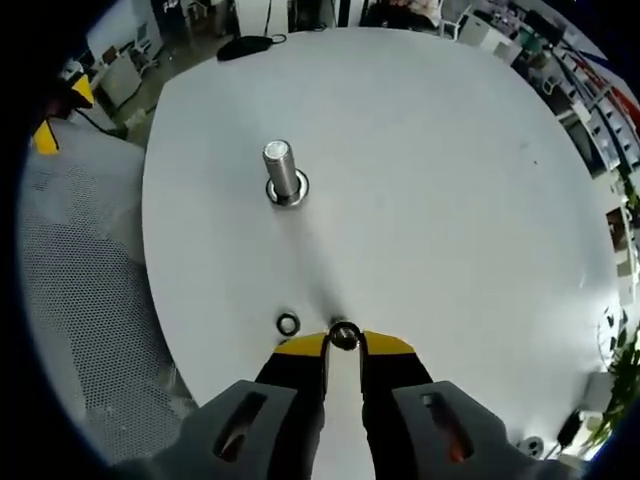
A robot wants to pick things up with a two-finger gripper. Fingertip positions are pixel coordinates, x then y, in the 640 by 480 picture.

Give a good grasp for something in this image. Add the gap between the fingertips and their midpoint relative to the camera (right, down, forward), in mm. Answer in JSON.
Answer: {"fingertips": [[257, 182], [309, 167]], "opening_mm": 41, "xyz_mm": [-38, -50, 150]}

